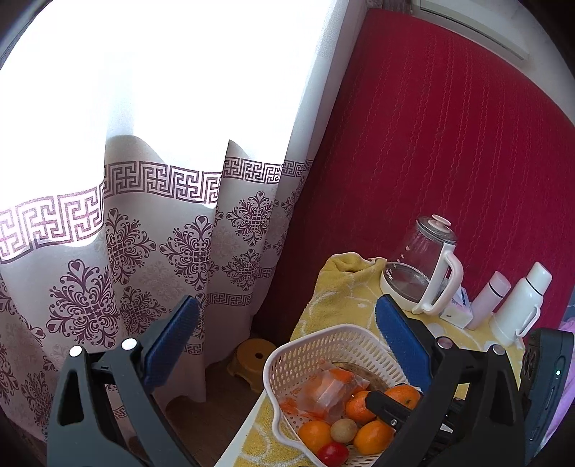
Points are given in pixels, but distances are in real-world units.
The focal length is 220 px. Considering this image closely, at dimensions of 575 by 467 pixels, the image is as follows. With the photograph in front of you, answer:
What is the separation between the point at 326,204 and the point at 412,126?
0.505 meters

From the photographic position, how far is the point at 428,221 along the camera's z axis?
39.6cm

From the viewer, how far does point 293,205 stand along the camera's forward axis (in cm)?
77.1

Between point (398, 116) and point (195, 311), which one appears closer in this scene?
point (195, 311)

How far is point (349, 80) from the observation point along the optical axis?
2.583ft

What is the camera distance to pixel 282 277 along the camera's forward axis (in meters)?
1.042

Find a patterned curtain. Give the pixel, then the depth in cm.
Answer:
(151, 223), 31.2 cm

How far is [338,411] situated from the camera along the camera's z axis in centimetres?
17.3

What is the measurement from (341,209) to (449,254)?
0.565 meters

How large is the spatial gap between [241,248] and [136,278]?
0.290 meters

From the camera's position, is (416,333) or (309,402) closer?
(416,333)

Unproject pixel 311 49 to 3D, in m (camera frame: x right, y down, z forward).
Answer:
(0.075, -0.537, 0.467)

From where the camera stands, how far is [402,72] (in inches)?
26.79

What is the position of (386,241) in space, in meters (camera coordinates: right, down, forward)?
(0.404, 0.025, 0.820)

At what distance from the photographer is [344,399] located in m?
0.180

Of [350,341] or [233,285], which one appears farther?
[233,285]

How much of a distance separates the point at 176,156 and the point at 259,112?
276 mm

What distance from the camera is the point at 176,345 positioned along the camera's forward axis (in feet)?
0.264
